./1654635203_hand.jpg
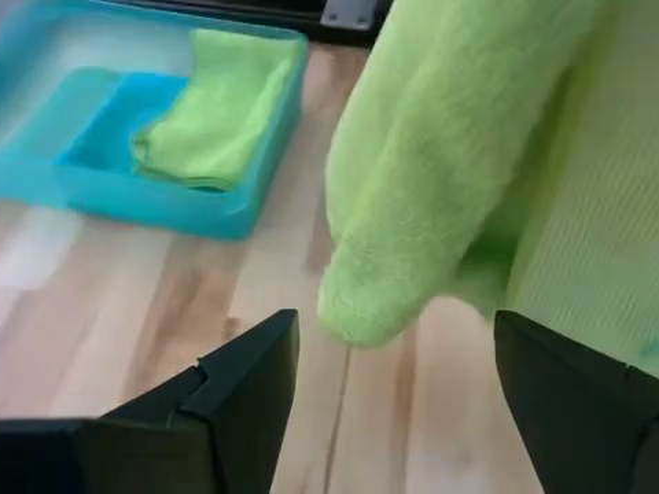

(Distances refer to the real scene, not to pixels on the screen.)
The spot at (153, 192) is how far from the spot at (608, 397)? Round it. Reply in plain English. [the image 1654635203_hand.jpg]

As the crow flies, the spot at (608, 397) to the spot at (153, 192) is 12 inches.

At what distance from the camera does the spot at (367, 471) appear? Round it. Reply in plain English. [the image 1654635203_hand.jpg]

The scene depth at the spot at (367, 471) is 10 inches.

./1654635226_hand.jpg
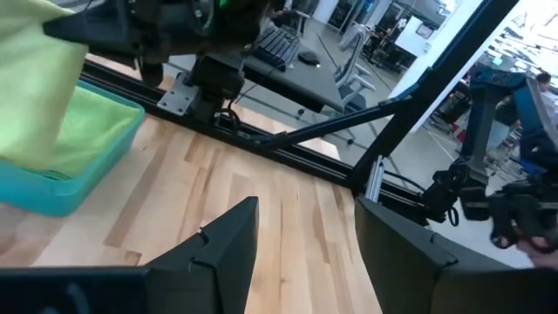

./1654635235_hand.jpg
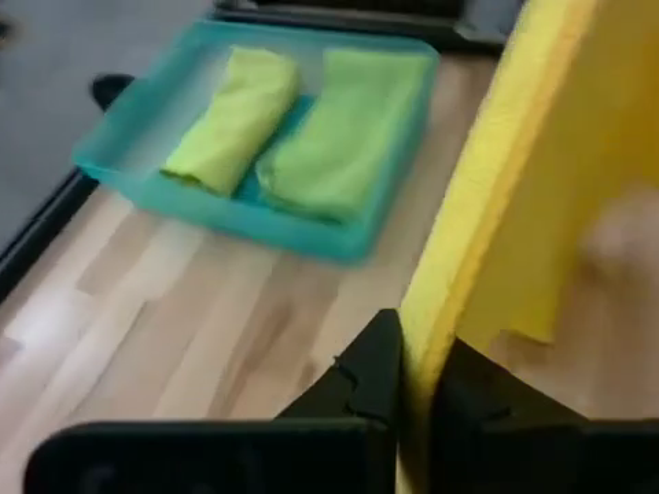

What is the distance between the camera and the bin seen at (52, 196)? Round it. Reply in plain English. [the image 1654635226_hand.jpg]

In camera coordinates, the bin seen at (52, 196) has a depth of 11 inches.

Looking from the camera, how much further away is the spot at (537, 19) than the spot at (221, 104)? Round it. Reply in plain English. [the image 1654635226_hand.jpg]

The distance from the camera to the spot at (537, 19) exceeds that to the spot at (221, 104) by 114 inches.

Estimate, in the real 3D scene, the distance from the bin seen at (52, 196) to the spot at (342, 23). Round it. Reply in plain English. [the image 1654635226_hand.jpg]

The distance from the bin seen at (52, 196) to the spot at (342, 23) is 195 inches.

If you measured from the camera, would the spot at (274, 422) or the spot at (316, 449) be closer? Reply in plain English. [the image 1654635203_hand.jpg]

Looking at the spot at (274, 422) and the spot at (316, 449), what sits nearer the lens is the spot at (274, 422).

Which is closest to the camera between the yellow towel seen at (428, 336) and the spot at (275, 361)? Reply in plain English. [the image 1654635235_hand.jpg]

Comparing how far the yellow towel seen at (428, 336) and the spot at (275, 361) are from the camera, the nearer is the yellow towel seen at (428, 336).

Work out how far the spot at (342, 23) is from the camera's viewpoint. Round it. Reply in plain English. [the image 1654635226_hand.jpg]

The spot at (342, 23) lies at roughly 178 inches from the camera.

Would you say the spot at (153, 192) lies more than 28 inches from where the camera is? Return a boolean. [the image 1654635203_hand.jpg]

False

